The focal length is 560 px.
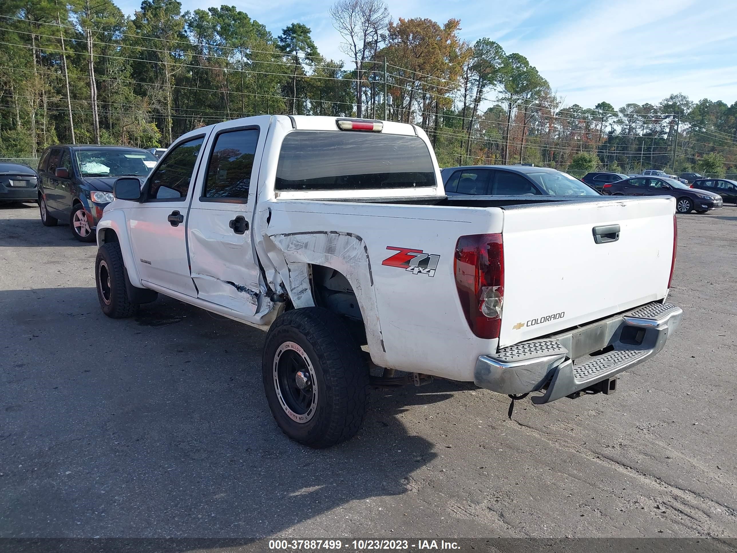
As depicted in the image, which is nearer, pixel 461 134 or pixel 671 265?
pixel 671 265

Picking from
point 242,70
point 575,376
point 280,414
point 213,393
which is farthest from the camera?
point 242,70

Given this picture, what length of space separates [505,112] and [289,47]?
30809mm

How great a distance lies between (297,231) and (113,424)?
6.19ft

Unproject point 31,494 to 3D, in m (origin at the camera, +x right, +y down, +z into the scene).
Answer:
(-1.85, 1.20, 3.05)

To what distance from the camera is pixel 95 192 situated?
10680mm

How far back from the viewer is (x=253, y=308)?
4.17 metres

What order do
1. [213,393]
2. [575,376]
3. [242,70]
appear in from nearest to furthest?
[575,376]
[213,393]
[242,70]

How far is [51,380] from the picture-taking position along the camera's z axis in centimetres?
464

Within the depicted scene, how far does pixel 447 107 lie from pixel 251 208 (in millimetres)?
68429

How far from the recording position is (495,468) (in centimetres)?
340

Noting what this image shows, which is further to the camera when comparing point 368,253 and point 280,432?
point 280,432

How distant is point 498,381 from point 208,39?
82.4 metres

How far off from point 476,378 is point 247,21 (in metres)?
85.2

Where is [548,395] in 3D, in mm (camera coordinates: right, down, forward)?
(906, 597, 2805)

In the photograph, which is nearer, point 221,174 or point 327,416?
point 327,416

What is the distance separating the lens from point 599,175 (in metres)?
29.8

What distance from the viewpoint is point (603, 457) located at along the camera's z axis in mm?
3527

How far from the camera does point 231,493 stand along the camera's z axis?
3.09 m

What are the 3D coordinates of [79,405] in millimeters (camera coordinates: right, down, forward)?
(-2164, 965, 4172)

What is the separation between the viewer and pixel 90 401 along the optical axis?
4.24m

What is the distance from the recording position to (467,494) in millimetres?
3117

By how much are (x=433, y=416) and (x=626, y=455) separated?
129cm
